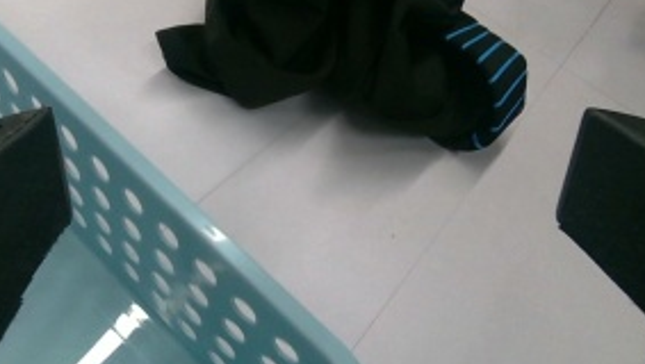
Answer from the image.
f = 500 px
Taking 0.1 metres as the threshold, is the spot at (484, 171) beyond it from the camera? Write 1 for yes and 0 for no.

1

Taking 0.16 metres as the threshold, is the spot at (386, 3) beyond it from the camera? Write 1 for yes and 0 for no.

1

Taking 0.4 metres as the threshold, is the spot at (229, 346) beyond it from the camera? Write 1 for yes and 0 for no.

0

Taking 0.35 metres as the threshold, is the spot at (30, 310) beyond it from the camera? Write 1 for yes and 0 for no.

0

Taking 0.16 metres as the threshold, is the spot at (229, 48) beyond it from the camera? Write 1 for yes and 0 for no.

1

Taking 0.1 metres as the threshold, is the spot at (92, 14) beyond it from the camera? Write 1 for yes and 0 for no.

1

